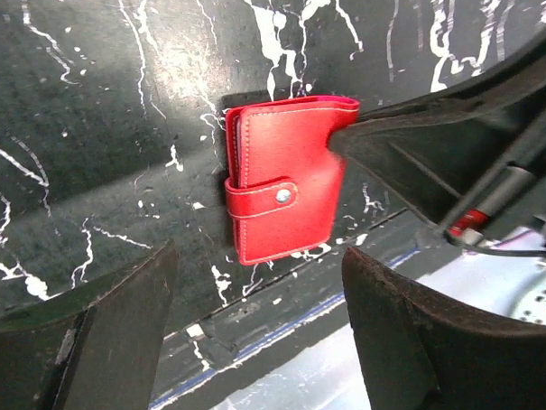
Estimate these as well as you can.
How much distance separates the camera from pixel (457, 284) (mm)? 508 millimetres
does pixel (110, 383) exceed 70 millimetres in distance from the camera Yes
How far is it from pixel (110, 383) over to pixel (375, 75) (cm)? 23.0 centimetres
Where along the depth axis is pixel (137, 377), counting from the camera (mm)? 100 millimetres
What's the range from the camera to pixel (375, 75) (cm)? 23.9 centimetres
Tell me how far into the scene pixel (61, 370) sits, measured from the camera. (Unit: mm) 62 millimetres
